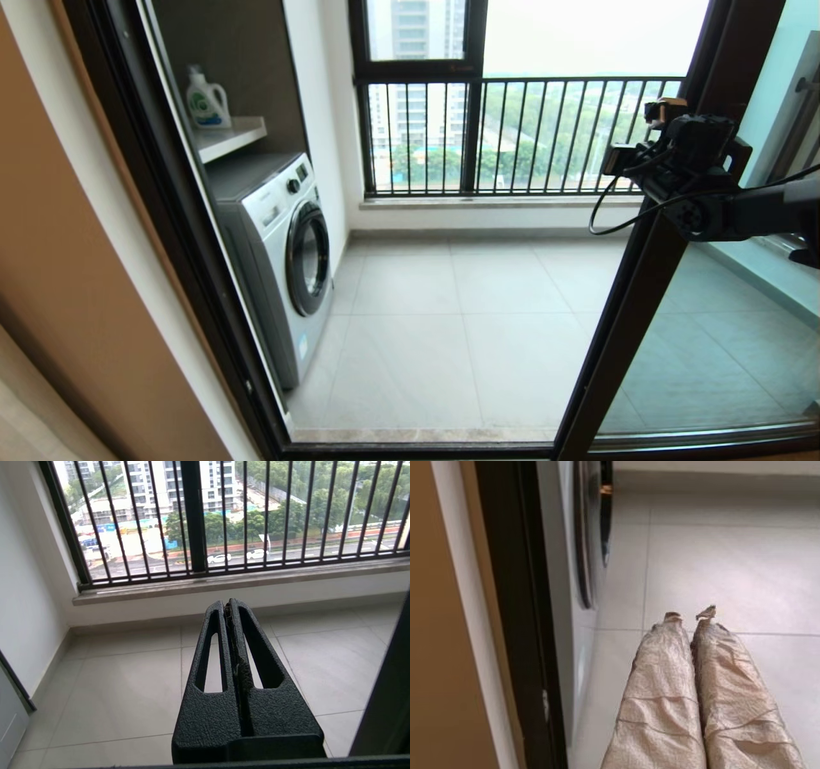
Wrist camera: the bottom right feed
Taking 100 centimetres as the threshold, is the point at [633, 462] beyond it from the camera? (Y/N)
Y
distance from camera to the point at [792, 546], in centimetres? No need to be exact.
191 centimetres
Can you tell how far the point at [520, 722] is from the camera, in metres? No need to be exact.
0.72 metres
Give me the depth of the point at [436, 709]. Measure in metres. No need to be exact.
0.59 metres
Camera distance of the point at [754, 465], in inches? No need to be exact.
84 inches
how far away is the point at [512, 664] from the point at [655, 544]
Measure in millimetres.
1344 millimetres
